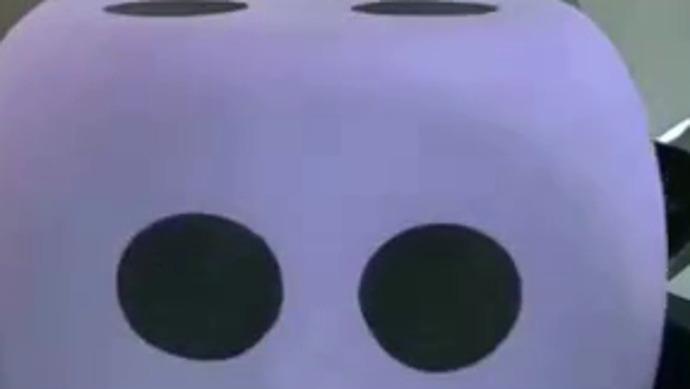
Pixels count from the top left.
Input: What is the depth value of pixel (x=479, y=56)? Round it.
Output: 8 cm
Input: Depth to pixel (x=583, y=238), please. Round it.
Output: 8 cm
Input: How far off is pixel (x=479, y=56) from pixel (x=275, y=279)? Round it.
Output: 3 cm
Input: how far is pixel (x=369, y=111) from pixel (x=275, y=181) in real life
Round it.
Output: 1 cm
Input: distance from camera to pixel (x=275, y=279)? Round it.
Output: 8 cm
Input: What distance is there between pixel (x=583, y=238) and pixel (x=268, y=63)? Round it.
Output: 4 cm
